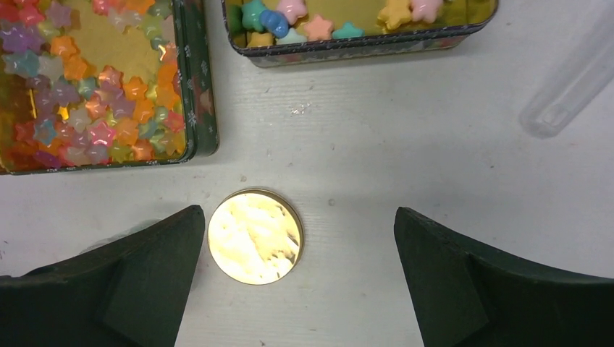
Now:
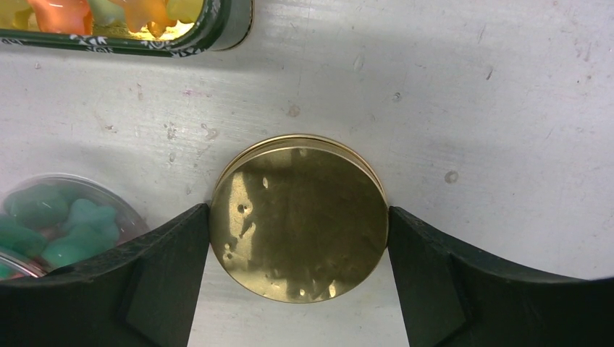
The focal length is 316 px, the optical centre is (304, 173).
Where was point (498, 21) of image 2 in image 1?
[329, 123]
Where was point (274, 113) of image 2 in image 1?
[234, 181]
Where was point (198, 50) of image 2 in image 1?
[188, 159]
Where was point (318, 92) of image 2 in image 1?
[253, 168]
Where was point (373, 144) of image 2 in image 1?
[285, 190]
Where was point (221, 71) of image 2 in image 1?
[208, 165]
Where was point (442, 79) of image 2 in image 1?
[310, 153]
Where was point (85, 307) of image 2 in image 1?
on the gripper
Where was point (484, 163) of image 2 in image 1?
[346, 192]
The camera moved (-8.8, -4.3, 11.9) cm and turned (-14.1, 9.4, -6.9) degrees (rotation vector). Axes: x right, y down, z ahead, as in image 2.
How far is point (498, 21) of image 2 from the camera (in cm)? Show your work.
In image 1: (329, 123)
Lens distortion: small
With the camera's turn undone = (329, 123) rotated by (14.1, -9.4, 6.9) degrees = (288, 39)
Parallax in x = 288 - 498 = -210 px
Pixels from centre = 288 - 304 = -16 px
Depth = (focal length × move right - pixels from centre × move ahead) / parallax = (316 × (-8.8) - (-16) × 11.9) / (-210) = (-2780.8 - (-190.4)) / (-210) = -2590.4 / (-210) = 12.3 cm
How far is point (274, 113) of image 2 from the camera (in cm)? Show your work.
In image 1: (234, 181)
Lens distortion: small
With the camera's turn undone = (234, 181) rotated by (14.1, -9.4, 6.9) degrees = (178, 88)
Parallax in x = 178 - 274 = -96 px
Pixels from centre = 178 - 304 = -126 px
Depth = (focal length × move right - pixels from centre × move ahead) / parallax = (316 × (-8.8) - (-126) × 11.9) / (-96) = (-2780.8 - (-1499.4)) / (-96) = -1281.4 / (-96) = 13.3 cm
